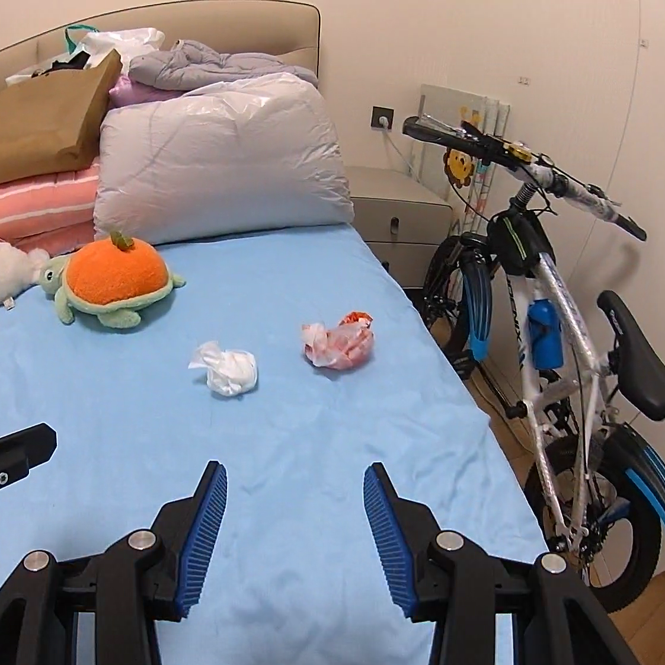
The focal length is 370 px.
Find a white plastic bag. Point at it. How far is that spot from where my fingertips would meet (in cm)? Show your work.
Where the fingertips would meet: pixel (297, 481), depth: about 12.9 cm
White plastic bag: pixel (230, 372), depth: about 40.0 cm
Ahead = object depth - fingertip depth = 40.0 - 12.9 = 27.1 cm
Right of the fingertips: about -7.2 cm
Down from the fingertips: about -4.5 cm
Distance = sqrt(ahead^2 + right^2 + down^2) = sqrt(27.1^2 + (-7.2)^2 + (-4.5)^2) = 28.4 cm
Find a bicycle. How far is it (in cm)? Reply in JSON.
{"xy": [595, 476], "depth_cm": 53.8}
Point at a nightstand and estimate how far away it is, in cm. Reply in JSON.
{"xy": [401, 220], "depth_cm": 103.9}
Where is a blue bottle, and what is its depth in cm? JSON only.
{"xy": [543, 316], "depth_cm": 61.4}
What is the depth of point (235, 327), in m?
0.495
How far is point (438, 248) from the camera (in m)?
1.104
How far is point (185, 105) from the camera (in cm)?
47.8
